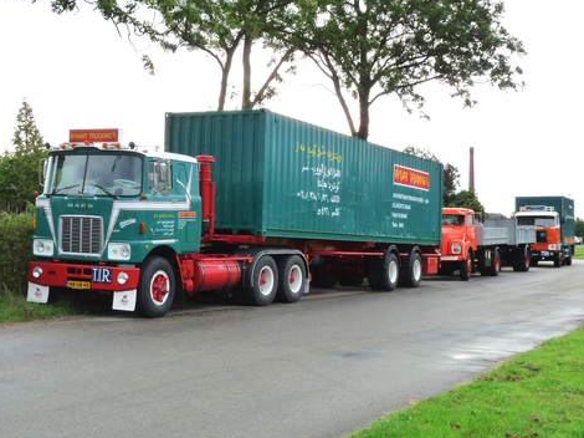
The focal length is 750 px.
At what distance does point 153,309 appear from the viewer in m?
12.7

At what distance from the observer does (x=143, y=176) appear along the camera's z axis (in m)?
12.8

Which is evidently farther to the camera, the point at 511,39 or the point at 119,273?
the point at 511,39

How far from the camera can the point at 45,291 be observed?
42.0ft

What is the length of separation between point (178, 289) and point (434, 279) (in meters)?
16.1

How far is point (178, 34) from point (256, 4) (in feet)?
11.5

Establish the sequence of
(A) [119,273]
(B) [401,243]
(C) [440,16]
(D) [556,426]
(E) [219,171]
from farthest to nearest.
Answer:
1. (C) [440,16]
2. (B) [401,243]
3. (E) [219,171]
4. (A) [119,273]
5. (D) [556,426]

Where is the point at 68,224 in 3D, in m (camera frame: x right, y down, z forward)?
(-3.73, 0.10, 12.72)

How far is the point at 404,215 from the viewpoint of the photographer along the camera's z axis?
22.3 meters

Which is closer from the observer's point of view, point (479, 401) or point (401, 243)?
point (479, 401)

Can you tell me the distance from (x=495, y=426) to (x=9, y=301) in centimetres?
910

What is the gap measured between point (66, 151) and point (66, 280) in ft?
7.37

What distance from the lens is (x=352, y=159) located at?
63.5 feet

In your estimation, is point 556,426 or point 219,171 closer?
point 556,426

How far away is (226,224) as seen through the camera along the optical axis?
1593cm

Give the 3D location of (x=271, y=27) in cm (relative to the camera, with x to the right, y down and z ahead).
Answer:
(-66, -622, 2462)

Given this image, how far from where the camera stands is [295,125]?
55.1 ft

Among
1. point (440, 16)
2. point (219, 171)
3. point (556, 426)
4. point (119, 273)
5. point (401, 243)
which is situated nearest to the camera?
point (556, 426)

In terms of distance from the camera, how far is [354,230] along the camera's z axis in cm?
1956

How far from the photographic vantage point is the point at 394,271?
866 inches

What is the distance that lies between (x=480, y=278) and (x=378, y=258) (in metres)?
8.94

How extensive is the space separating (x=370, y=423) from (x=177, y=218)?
795 centimetres

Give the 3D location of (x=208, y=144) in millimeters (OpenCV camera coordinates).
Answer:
(-1792, -1582, 16175)
